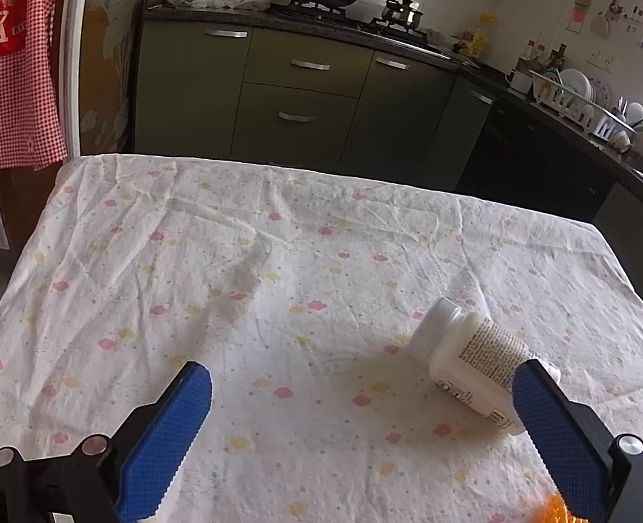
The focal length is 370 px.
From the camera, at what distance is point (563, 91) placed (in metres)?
1.129

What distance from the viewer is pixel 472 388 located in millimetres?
176

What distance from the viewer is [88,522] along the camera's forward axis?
4.4cm

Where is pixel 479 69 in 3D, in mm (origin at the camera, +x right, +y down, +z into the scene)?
(718, -904, 1464)

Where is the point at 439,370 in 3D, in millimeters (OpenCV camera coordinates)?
(62, 58, 186)

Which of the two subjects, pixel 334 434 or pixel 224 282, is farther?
pixel 224 282

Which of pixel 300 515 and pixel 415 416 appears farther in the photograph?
pixel 415 416

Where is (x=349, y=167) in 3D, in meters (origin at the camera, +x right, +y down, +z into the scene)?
(0.120, -0.411, 1.591)

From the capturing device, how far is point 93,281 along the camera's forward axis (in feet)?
0.660

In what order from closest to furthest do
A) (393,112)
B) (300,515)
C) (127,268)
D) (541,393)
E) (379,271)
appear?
(541,393) → (300,515) → (127,268) → (379,271) → (393,112)

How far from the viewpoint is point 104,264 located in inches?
8.33

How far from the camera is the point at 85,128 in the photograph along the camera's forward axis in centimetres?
76.5

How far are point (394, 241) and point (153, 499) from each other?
268 mm

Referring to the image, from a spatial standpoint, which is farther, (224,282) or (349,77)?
(349,77)

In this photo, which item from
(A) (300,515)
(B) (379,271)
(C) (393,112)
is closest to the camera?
(A) (300,515)

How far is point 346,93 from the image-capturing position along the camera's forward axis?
4.475 feet

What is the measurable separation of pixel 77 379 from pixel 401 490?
170 mm

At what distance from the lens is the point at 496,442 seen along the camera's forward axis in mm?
177

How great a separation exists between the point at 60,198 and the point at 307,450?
243mm

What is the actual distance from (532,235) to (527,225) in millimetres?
12

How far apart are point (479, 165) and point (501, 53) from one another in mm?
905

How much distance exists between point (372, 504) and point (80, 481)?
132 mm

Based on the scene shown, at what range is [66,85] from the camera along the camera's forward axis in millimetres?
575
